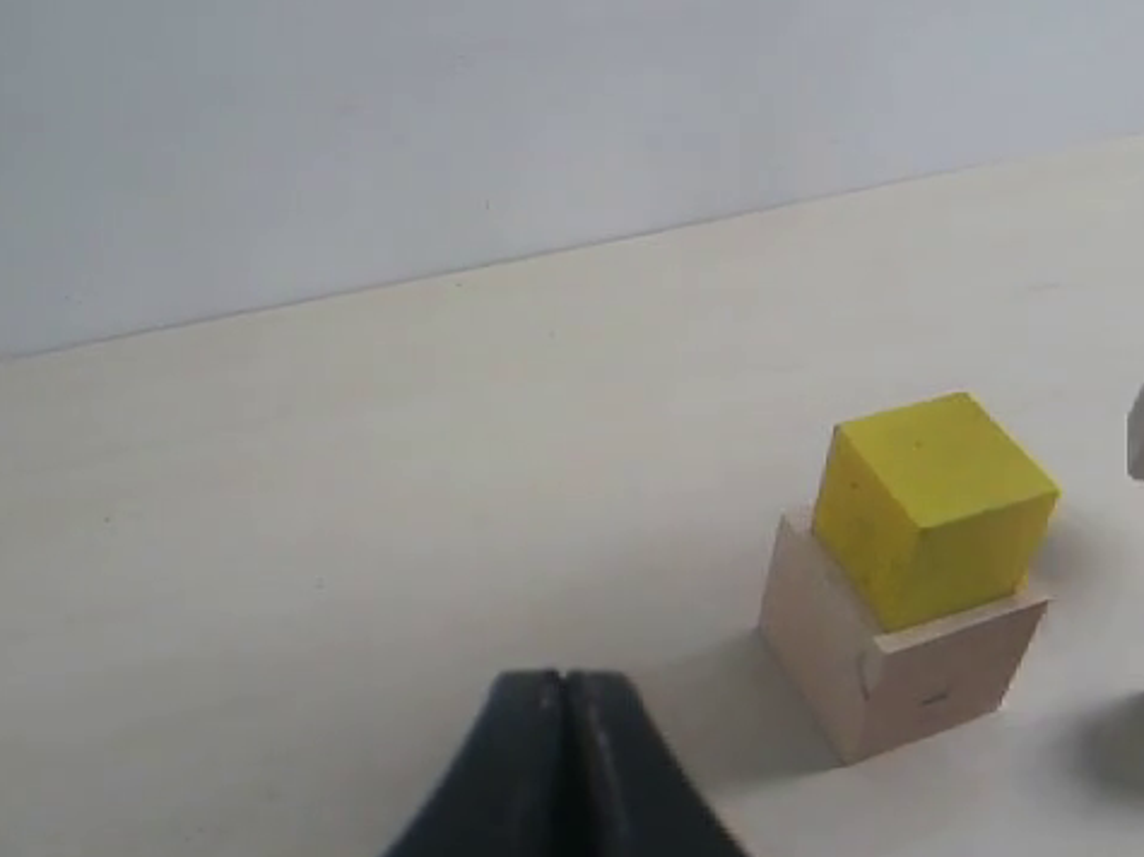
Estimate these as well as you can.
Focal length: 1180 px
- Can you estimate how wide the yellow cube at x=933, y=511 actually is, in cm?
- Around 8.9 cm across.
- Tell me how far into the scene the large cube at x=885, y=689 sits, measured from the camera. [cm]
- Roughly 47.4 cm from the viewpoint.
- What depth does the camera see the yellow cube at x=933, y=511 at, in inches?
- The camera is 16.7 in from the yellow cube at x=933, y=511.
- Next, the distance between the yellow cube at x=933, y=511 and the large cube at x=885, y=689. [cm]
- That's roughly 8.9 cm.
